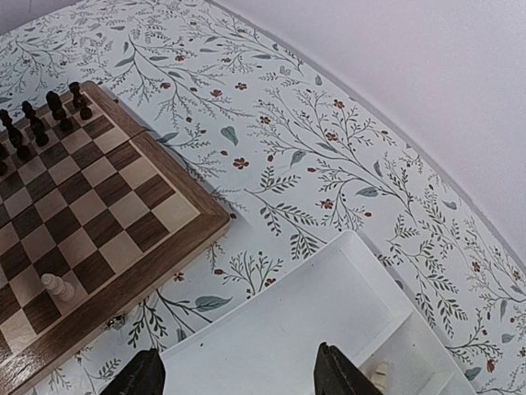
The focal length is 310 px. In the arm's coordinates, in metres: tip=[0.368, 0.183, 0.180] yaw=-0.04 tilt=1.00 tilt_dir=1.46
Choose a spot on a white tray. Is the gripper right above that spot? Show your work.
White tray: at (243, 371)
Spot straight below the gripper: (217, 371)
Gap right in the image ≈ 0.022 m
Gap up in the image ≈ 0.001 m
Image right, in the arm's axes = (cos(yaw), sin(yaw)) = (cos(-0.04), sin(-0.04)) = (0.999, -0.040)
Image up, in the arm's axes = (-sin(yaw), cos(yaw)) = (0.040, 0.999)
Move = gap right · image right + gap up · image up = 0.022 · (0.999, -0.040) + 0.001 · (0.040, 0.999) = (0.022, 0.000) m
New position = tip + move = (0.368, 0.183) + (0.022, 0.000) = (0.390, 0.183) m
Distance to move = √(0.022² + 0.000²) = 0.022 m
Lined up (within 0.02 m)? 0.022 ≥ 0.02, so no
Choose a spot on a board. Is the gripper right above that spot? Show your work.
Board: at (101, 212)
Spot straight below the gripper: (217, 371)
Gap right in the image ≈ -0.111 m
Gap up in the image ≈ 0.138 m
Image right, in the arm's axes = (cos(yaw), sin(yaw)) = (cos(-0.04), sin(-0.04)) = (0.999, -0.040)
Image up, in the arm's axes = (-sin(yaw), cos(yaw)) = (0.040, 0.999)
Move = gap right · image right + gap up · image up = -0.111 · (0.999, -0.040) + 0.138 · (0.040, 0.999) = (-0.105, 0.142) m
New position = tip + move = (0.368, 0.183) + (-0.105, 0.142) = (0.263, 0.325) m
Distance to move = √((-0.105)² + 0.142²) = 0.177 m
Lined up (within 0.02 m)? 0.177 ≥ 0.02, so no
